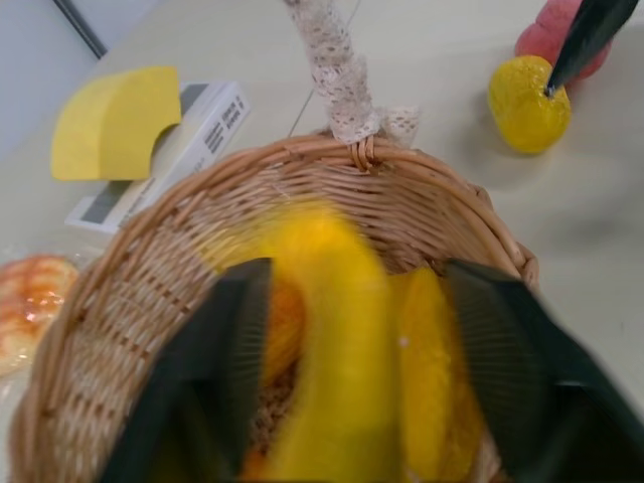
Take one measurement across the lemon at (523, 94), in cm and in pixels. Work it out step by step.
Physical size ≈ 6.4 cm
Opposite edges: (507, 61), (549, 146)
Size in pixels = sqrt((549 - 507)^2 + (146 - 61)^2) = 95 px
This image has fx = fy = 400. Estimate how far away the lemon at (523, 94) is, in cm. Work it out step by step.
Depth = focal length * physical size / size in pixels = 400 * 6.4 / 95 = 26.9 cm
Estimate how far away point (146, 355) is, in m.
0.21
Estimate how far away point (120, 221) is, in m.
0.31
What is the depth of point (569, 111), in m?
0.25
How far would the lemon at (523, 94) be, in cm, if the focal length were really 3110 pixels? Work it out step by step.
Depth = focal length * physical size / size in pixels = 3110 * 6.4 / 95 = 209.5 cm
